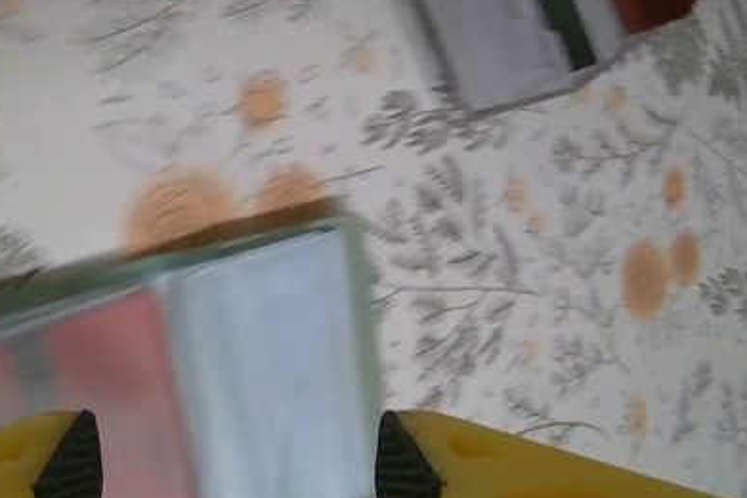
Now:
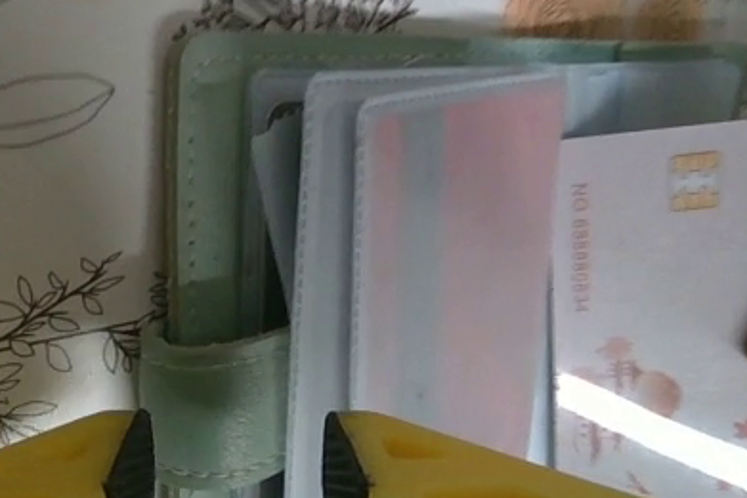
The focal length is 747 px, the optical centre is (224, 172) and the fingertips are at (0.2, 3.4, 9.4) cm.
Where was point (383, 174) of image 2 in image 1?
out of view
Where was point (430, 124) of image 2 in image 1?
[34, 343]
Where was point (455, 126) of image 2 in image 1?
[57, 339]
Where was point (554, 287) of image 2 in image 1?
[187, 413]
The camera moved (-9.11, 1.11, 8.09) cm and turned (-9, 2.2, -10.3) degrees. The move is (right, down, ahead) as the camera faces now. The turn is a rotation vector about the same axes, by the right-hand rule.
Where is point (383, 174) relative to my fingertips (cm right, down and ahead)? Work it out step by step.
Same point in image 1: out of view, so can't triangulate
Depth by eye ≈ 10.6 cm
Right of the camera = (x - centre x) · depth / focal length = (383 - 224) · 10.6 / 747 = 2.3 cm
Down from the camera = (y - centre y) · depth / focal length = (174 - 172) · 10.6 / 747 = 0.0 cm
Offset = (right, down, depth) - fingertips = (2.3, 0.0, 10.6) - (0.2, 3.4, 9.4) = (2.1, -3.4, 1.2) cm
Between the fingers? no
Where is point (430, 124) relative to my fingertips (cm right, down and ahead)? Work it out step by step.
Same point in image 1: (34, 343)
Lens distortion: small
Corrected for the turn = (34, 343) rotated by (9, -2.2, 10.3) degrees = (-10, 186)
Parallax in x = -10 - 430 = -440 px
Pixels from centre = -10 - 224 = -234 px
Depth = (focal length · move right - pixels from centre · move ahead) / parallax = (747 · (-9.11) - (-234) · 8.09) / (-440) = (-6805.17 - (-1893.06)) / (-440) = -4912.11 / (-440) = 11.2 cm
Right of the camera = (x - centre x) · depth / focal length = (430 - 224) · 11.2 / 747 = 3.1 cm
Down from the camera = (y - centre y) · depth / focal length = (124 - 172) · 11.2 / 747 = -0.7 cm
Offset = (right, down, depth) - fingertips = (3.1, -0.7, 11.2) - (0.2, 3.4, 9.4) = (2.9, -4.1, 1.8) cm
Between the fingers? no
